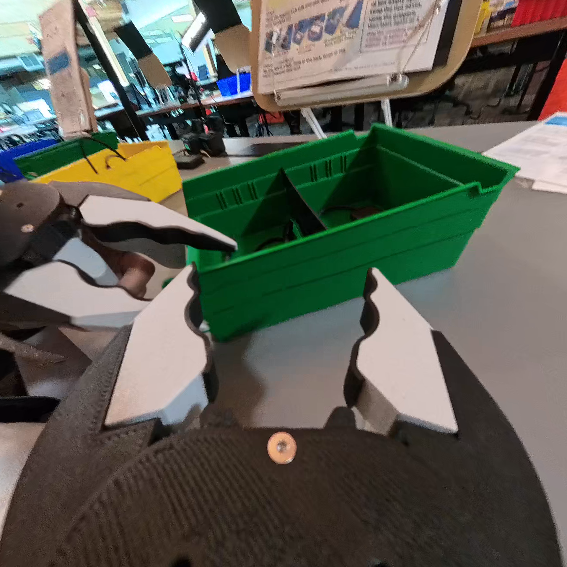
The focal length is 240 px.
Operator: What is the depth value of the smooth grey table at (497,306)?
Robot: In camera coordinates, the smooth grey table at (497,306) has a depth of 214 mm.
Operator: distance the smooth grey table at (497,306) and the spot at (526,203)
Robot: The smooth grey table at (497,306) and the spot at (526,203) are 195 mm apart.
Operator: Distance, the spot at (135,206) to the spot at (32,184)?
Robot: distance from the spot at (135,206) to the spot at (32,184) is roughly 69 mm
